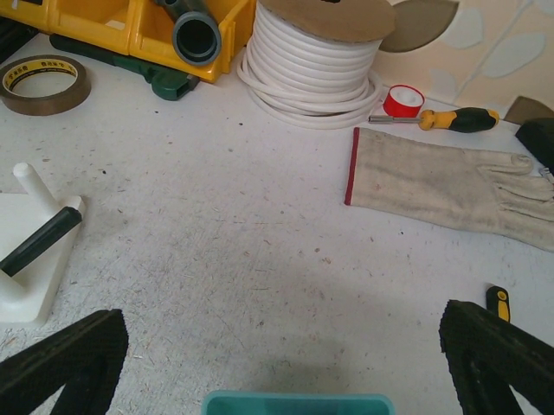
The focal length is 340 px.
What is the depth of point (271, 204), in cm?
35.4
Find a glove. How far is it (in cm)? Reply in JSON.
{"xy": [441, 186], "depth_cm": 37.0}
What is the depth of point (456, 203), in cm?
35.6
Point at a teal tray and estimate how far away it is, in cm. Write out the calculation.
Location: (298, 402)
Endpoints: (202, 402), (391, 402)
Apparent size = 391 - 202 = 189 px
Actual size ≈ 10.6 cm
Depth = focal length × actual size / apparent size = 340 × 10.6 / 189 = 19.1 cm
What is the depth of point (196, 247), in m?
0.313
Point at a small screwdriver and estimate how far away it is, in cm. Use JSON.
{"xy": [450, 119], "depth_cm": 44.7}
